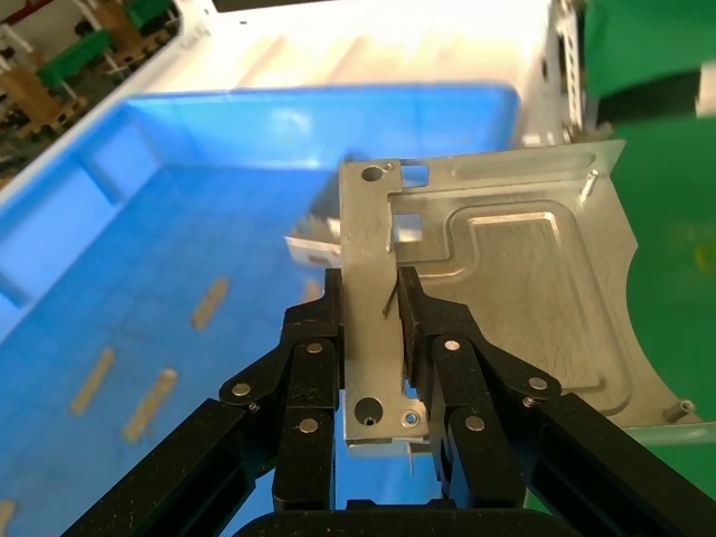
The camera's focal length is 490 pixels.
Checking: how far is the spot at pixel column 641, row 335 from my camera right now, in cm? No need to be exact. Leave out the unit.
53
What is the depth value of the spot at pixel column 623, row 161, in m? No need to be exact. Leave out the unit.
0.71
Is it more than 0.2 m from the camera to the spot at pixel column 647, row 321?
yes
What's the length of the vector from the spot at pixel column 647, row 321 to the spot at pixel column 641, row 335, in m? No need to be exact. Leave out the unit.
0.02
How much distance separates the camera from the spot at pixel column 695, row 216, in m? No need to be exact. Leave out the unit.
0.61
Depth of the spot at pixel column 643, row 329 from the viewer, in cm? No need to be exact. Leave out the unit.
53
